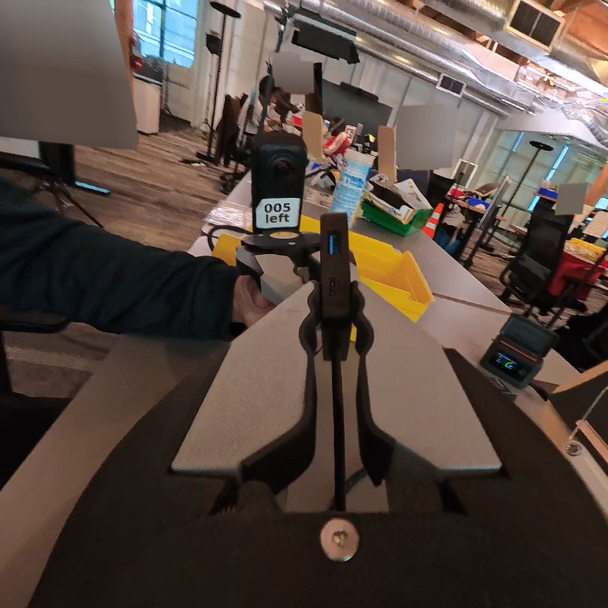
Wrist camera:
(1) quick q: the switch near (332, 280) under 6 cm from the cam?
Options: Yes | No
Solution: No
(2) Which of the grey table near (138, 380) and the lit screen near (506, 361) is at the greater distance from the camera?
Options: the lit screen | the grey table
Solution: the lit screen
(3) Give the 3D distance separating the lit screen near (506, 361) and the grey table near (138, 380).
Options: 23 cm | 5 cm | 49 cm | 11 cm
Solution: 49 cm
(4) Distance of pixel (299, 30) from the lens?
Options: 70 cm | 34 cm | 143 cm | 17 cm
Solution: 143 cm
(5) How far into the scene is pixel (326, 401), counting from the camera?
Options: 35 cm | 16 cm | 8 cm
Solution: 35 cm
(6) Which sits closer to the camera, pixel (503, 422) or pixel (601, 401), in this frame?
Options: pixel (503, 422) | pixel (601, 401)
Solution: pixel (503, 422)
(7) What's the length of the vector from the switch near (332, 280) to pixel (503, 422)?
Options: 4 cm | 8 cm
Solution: 8 cm
